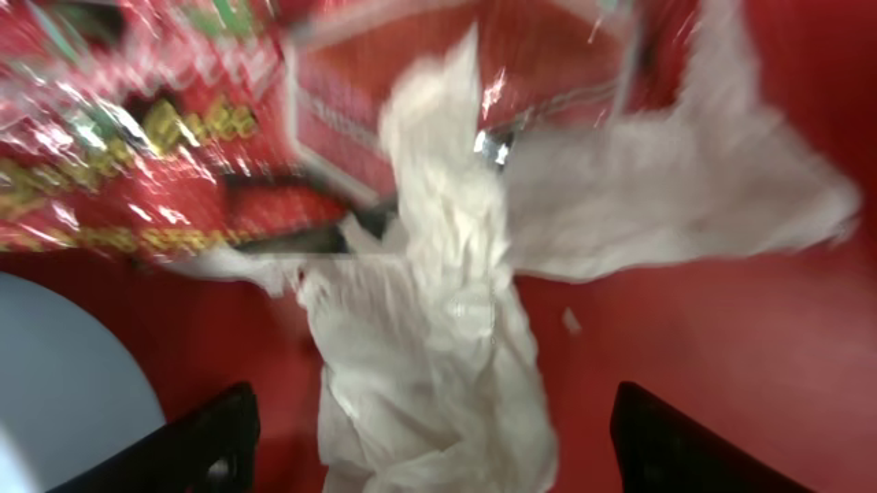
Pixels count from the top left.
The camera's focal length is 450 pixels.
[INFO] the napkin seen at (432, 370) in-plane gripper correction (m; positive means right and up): (-0.001, 0.003)
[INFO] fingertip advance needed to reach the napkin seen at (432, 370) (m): 0.007
